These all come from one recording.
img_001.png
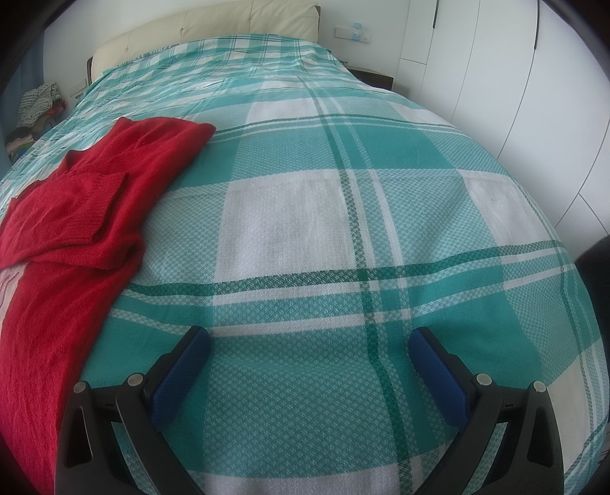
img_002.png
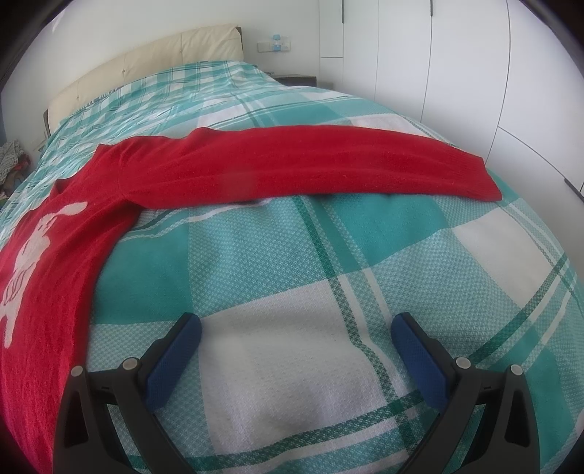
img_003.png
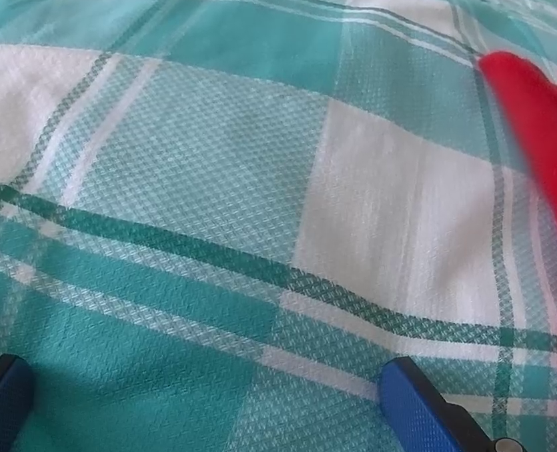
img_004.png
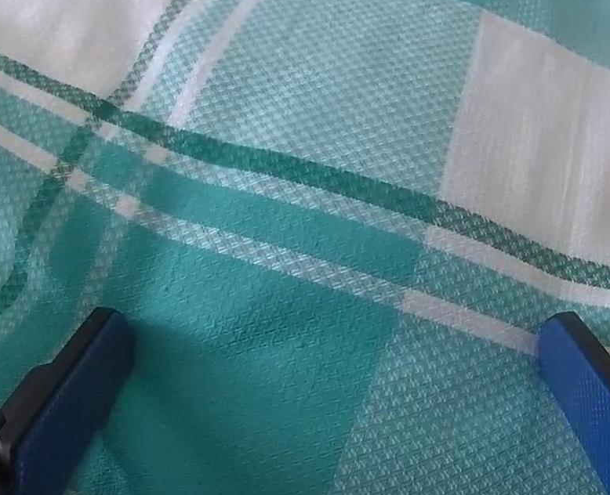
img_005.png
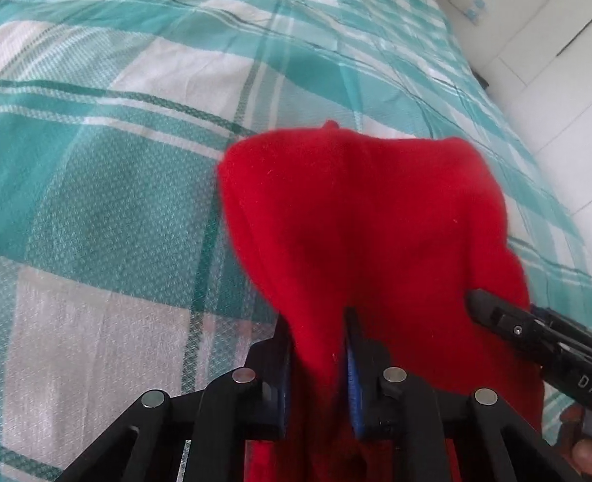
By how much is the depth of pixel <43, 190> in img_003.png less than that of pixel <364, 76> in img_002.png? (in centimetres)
90.4 centimeters

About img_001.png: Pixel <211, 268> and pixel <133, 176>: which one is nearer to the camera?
Pixel <211, 268>

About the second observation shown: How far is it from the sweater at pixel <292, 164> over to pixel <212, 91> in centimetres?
79.0 centimeters

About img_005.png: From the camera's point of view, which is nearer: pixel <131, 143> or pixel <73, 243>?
Pixel <73, 243>

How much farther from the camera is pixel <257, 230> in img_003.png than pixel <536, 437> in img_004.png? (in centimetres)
2.5 centimeters

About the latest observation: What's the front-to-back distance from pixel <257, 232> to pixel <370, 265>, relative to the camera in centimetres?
2.1 centimeters

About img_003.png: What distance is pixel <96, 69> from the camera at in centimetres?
14.5 centimeters

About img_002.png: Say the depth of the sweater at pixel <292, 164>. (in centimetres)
16.2 centimeters

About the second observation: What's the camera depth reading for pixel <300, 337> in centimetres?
8.7 centimeters

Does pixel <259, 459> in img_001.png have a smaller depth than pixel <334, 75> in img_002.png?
Yes

